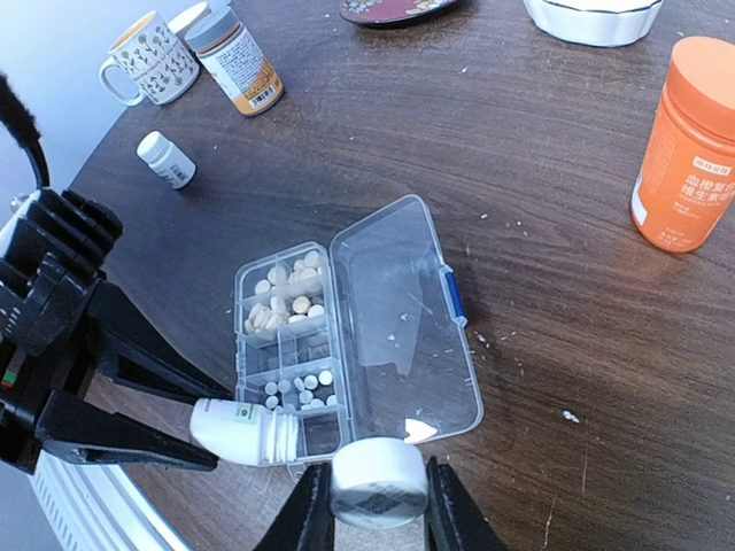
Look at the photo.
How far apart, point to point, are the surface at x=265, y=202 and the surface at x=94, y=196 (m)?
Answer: Just about 0.338 metres.
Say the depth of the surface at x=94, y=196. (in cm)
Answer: About 43.9 centimetres.
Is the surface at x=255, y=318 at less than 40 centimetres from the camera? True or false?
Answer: true
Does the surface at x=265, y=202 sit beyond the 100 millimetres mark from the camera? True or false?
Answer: true
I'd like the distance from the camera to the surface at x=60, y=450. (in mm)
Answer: Roughly 111 millimetres from the viewpoint.
